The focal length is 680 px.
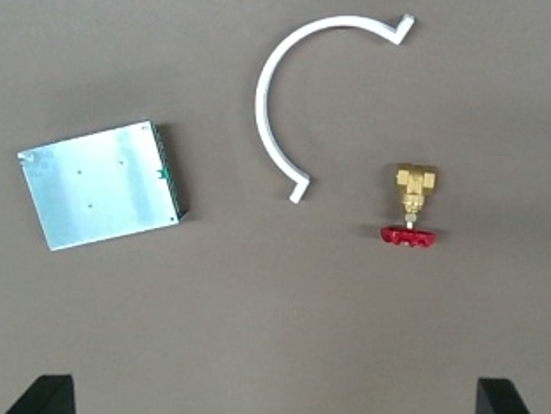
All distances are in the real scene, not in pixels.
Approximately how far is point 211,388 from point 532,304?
1.103 ft

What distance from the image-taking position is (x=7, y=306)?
2.367ft

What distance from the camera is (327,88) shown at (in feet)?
2.046

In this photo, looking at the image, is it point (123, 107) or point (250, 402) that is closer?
point (123, 107)

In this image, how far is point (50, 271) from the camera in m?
0.706

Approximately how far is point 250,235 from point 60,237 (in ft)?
0.584

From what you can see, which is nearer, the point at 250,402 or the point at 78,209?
the point at 78,209

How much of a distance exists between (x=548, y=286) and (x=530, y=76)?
0.206 metres

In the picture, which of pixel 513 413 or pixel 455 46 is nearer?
pixel 513 413

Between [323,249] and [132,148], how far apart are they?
8.08 inches

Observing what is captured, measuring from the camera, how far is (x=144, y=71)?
639 millimetres

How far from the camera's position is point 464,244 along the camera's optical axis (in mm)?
650

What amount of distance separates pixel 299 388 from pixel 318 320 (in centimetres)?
7.9

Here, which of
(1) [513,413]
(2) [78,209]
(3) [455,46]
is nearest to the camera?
(1) [513,413]

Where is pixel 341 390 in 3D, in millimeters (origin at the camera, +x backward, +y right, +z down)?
(-707, 68, 187)

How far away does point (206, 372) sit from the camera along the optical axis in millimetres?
718

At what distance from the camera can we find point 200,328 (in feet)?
2.313

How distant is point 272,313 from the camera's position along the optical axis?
2.269 feet

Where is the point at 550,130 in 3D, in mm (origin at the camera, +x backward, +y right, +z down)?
(-611, 254, -70)

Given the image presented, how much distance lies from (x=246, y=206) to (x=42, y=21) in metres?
0.257

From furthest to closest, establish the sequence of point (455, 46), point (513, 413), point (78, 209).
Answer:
point (78, 209)
point (455, 46)
point (513, 413)

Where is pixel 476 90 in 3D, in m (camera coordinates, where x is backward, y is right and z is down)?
(-0.608, 0.184, -0.107)

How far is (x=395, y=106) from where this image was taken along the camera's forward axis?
62.1 cm
